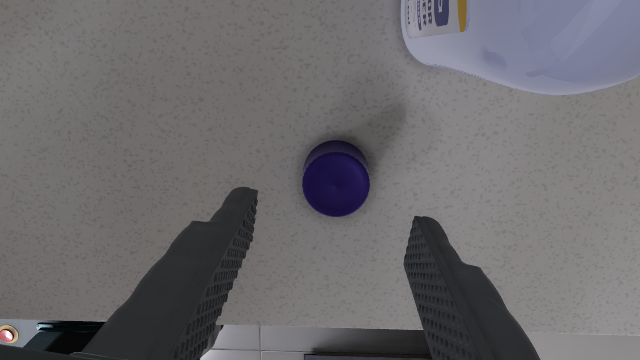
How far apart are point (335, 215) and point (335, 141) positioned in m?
0.046

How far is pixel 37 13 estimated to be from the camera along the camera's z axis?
0.906 ft

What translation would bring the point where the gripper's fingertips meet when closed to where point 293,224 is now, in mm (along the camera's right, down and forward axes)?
(-22, 8, 99)

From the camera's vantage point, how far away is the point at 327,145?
28.0cm

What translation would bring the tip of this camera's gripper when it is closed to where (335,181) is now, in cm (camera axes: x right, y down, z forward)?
(0.3, -2.0, 5.8)

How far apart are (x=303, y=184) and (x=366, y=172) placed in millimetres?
36

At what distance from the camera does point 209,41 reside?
0.909ft

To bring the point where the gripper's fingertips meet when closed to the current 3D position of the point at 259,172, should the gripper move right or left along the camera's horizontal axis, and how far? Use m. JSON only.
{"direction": "left", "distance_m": 0.043}

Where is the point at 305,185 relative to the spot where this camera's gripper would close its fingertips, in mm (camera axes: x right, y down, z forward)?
(-13, -18, 58)

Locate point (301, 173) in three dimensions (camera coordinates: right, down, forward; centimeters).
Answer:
(-1.2, -0.4, 29.7)

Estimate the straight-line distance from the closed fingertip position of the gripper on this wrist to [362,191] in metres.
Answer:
0.063

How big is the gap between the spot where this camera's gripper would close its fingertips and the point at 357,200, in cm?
6.3

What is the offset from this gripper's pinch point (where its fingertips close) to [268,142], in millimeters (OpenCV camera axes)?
(-37, -44, 85)

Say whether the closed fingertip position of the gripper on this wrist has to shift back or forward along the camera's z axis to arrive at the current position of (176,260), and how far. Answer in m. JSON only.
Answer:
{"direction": "back", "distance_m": 0.076}

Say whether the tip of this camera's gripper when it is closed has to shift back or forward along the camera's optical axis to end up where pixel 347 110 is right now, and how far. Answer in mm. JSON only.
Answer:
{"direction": "forward", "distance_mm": 78}

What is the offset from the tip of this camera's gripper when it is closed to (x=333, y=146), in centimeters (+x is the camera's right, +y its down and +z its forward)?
(0.3, -4.0, 6.8)

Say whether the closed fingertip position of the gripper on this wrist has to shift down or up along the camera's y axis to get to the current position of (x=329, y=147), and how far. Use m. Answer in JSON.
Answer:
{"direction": "up", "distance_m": 0.040}

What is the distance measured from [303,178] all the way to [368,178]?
1.43 inches

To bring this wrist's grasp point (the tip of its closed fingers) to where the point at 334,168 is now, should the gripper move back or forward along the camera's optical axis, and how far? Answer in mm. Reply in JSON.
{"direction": "forward", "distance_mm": 56}

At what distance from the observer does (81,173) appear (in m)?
0.302
